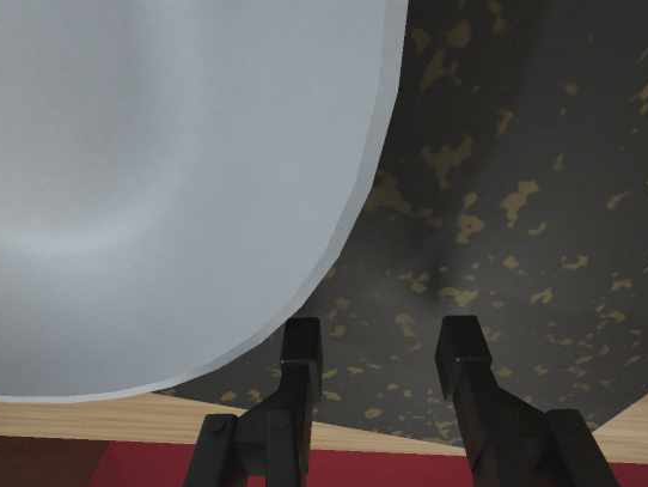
With respect to the gripper tips, the lateral displacement of the spot at (647, 281) is 9.0 cm right.
The spot at (486, 117) lies to the gripper's right.
Measured at the fingertips, my distance to the spot at (183, 438) is 12.7 cm.
